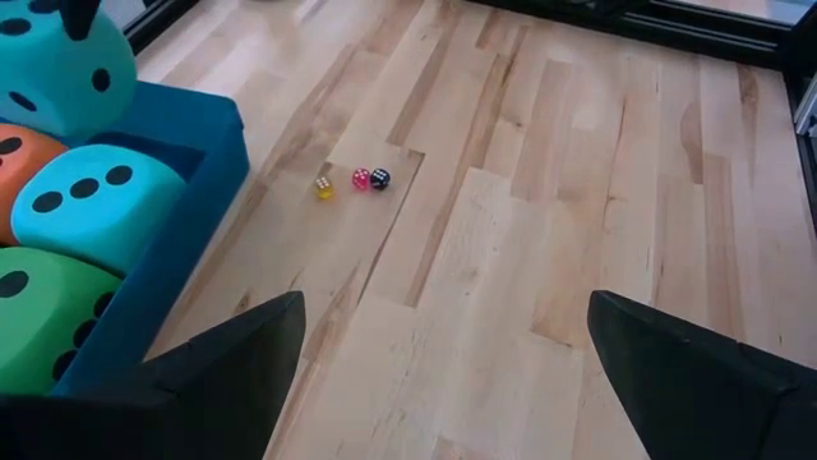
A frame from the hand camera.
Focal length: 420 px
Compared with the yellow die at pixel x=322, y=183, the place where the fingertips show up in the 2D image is lower.
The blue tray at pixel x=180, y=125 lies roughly 36.4 centimeters from the fingertips.
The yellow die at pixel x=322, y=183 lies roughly 29.0 centimeters from the fingertips.
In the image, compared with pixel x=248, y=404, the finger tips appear higher.
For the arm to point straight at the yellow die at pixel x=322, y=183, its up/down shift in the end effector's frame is 3.0 centimeters down.
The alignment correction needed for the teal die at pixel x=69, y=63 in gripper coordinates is 24.3 centimeters left and 6.9 centimeters up.
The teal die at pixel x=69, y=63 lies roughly 32.4 centimeters from the fingertips.
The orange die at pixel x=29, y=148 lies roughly 34.2 centimeters from the fingertips.
